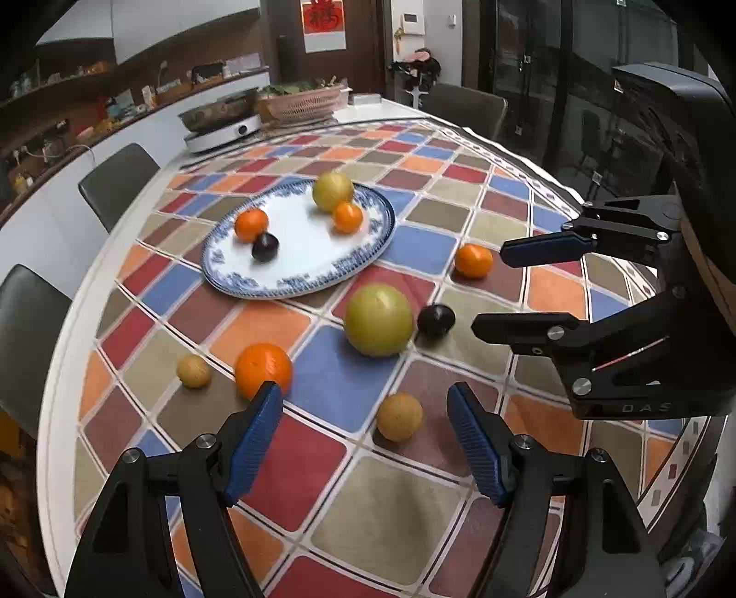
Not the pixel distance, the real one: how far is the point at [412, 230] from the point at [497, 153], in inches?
14.8 inches
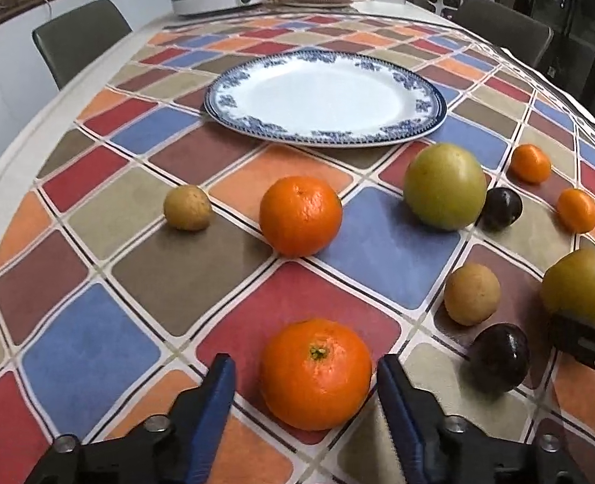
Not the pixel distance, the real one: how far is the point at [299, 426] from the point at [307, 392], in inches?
0.7 inches
